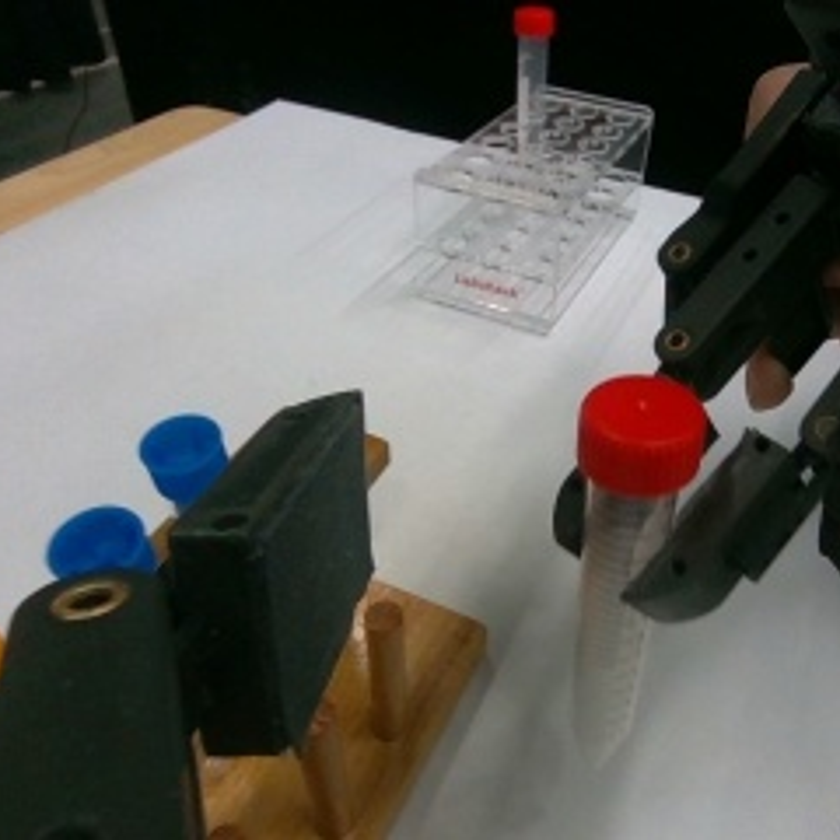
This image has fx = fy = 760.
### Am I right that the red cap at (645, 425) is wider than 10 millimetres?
yes

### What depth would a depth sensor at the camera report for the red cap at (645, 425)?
122 millimetres

